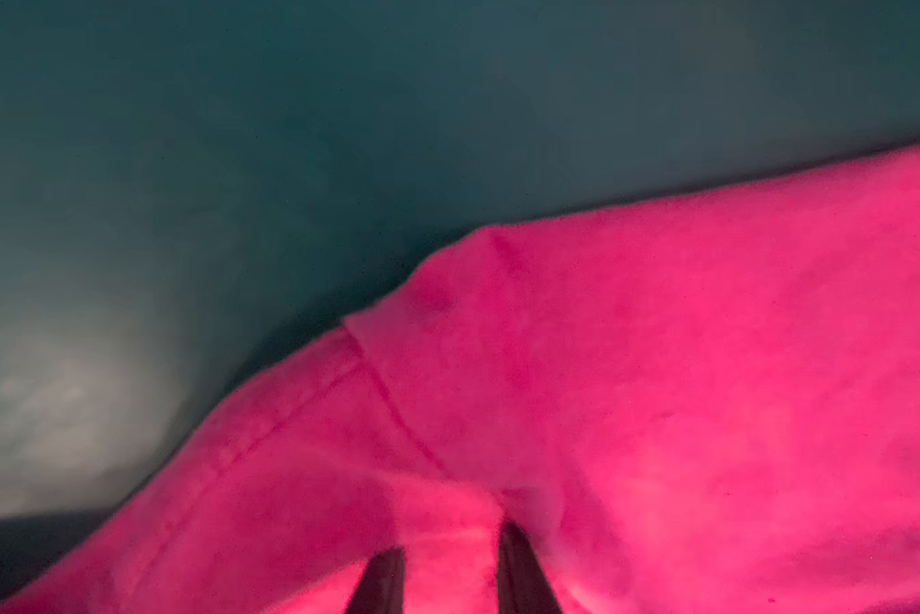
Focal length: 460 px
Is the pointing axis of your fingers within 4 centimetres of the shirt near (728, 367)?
No.

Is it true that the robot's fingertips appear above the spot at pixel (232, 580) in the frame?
Yes.

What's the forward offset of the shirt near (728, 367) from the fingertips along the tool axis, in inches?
Around 0.9 inches forward.

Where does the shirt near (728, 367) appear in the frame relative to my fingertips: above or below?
In the frame, the shirt near (728, 367) is above the fingertips.

